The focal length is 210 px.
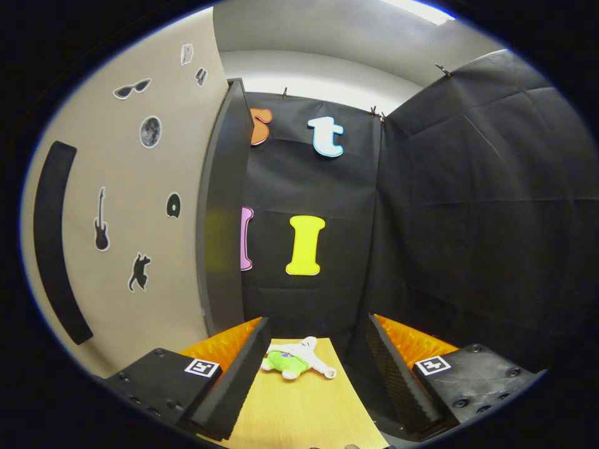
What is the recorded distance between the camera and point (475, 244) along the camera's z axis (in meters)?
0.409

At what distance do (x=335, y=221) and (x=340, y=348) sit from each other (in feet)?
2.934

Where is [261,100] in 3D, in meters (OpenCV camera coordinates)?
(-0.208, -0.720, 0.830)

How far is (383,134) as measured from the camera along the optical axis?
906 millimetres

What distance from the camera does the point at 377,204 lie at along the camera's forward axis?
934 mm

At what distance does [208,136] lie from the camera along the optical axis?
1.098ft

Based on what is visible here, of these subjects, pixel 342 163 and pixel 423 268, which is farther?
pixel 342 163

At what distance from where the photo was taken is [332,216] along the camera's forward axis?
35.62 inches

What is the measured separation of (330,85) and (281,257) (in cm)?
117.4

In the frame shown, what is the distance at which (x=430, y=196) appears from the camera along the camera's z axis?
0.608 m

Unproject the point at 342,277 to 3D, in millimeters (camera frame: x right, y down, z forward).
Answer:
(211, 303, 947)

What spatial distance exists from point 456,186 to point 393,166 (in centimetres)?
38.7

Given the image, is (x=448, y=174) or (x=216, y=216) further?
(x=448, y=174)

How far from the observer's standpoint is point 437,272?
0.545 meters

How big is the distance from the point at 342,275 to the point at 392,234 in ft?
1.108

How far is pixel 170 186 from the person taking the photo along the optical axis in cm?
23.9

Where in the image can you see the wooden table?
(296,411)

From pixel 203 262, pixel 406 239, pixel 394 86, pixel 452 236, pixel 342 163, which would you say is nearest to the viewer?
pixel 203 262
